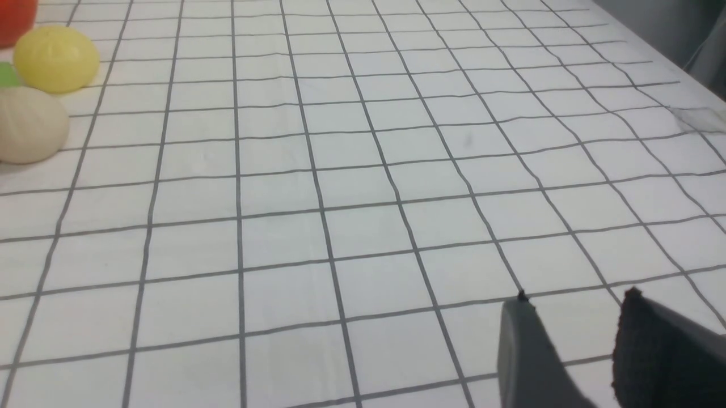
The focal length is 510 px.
What depth does the camera see the spot at pixel column 664, row 165 at, in cm?

Roughly 36.4cm.

Tell me the depth offset from the spot at pixel column 255, row 349 to the spot at pixel column 337, row 96. Give it in cm.

Roughly 16.6cm.

From the camera, how far is the spot at pixel column 111, row 243, in cm?

Roughly 28.3cm.

Give the depth of the spot at pixel column 34, row 73 relative to the camera. Give it in cm.

Roughly 36.1cm.

How far does the camera sit from the spot at pixel column 320, row 246, in cm?

Roughly 29.1cm.

